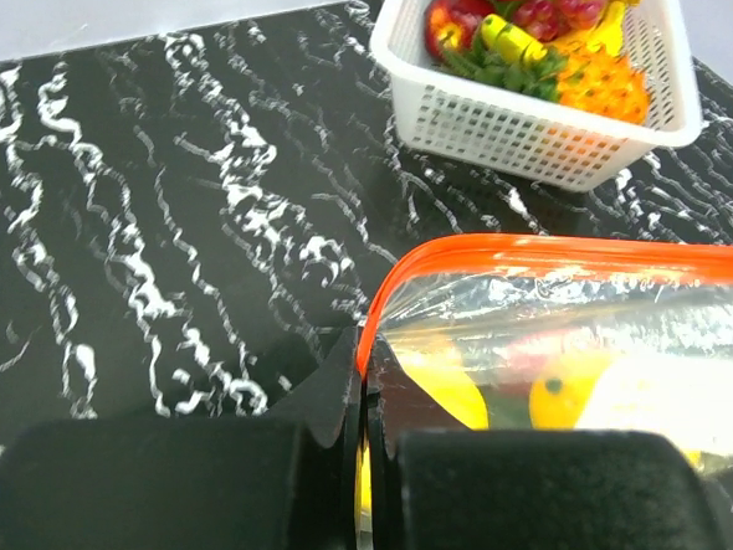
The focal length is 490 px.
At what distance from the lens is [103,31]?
1.614ft

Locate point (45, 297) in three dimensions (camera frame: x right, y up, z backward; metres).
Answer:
(-0.228, -0.016, -0.344)

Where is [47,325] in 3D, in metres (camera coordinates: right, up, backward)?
(-0.219, -0.035, -0.333)

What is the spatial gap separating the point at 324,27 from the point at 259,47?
3.32 inches

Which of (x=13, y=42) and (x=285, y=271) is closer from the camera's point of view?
(x=285, y=271)

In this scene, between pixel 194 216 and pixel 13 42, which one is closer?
pixel 194 216

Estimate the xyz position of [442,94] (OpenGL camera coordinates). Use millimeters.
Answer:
(60, 140, -378)

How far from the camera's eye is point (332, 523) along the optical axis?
60 mm

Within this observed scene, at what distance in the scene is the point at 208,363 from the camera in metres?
0.332

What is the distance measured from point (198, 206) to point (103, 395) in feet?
0.539

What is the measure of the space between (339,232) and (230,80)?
216mm

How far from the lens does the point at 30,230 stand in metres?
0.372

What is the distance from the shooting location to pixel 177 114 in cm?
45.6

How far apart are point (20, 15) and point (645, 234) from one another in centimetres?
60.9

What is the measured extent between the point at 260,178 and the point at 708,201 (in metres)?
0.438

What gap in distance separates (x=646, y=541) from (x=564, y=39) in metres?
0.553

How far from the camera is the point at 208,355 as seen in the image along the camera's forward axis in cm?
33.4

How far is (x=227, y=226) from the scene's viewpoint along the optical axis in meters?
0.394

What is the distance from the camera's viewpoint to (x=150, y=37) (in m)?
0.512

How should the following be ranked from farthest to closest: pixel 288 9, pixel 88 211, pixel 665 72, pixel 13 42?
pixel 288 9, pixel 13 42, pixel 665 72, pixel 88 211

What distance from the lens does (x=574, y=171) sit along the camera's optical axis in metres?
0.424

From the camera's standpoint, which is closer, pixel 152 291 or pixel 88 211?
pixel 152 291

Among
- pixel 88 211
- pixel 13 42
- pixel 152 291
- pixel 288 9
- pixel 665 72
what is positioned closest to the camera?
pixel 152 291
